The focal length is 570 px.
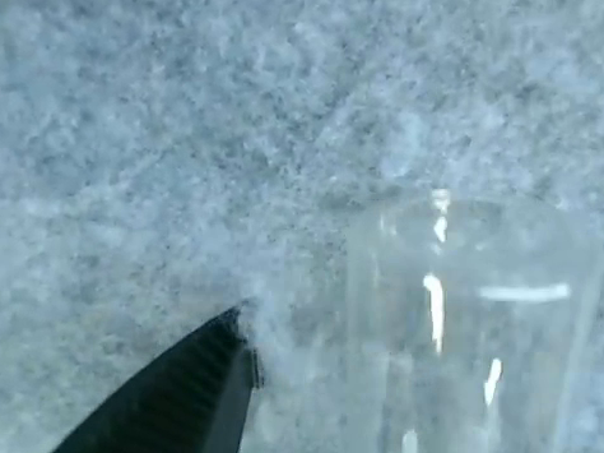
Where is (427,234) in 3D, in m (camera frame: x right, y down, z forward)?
(0.027, 0.002, 0.123)

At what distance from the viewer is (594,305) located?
5.34 inches

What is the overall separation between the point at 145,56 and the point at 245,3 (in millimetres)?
21

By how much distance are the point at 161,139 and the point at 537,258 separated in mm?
82

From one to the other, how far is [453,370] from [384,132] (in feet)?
0.176

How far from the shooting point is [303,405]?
0.453 ft

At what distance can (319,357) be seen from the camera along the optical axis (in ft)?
0.438

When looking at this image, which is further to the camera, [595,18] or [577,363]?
[577,363]

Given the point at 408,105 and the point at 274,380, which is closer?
the point at 408,105

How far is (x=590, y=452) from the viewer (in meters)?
0.152

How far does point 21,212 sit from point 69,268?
15 mm

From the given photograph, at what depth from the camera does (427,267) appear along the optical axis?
12.4 cm

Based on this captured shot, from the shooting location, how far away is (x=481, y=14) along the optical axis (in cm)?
11.0

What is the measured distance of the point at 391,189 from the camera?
0.120 m

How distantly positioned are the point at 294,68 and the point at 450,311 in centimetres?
5.9

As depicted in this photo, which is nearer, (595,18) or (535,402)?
(595,18)

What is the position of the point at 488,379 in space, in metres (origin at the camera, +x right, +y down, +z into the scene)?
(0.041, 0.033, 0.127)

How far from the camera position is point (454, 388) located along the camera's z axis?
12.7 centimetres

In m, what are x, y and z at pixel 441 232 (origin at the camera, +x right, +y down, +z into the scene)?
(0.030, 0.001, 0.123)

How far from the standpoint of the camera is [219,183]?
11.6 centimetres
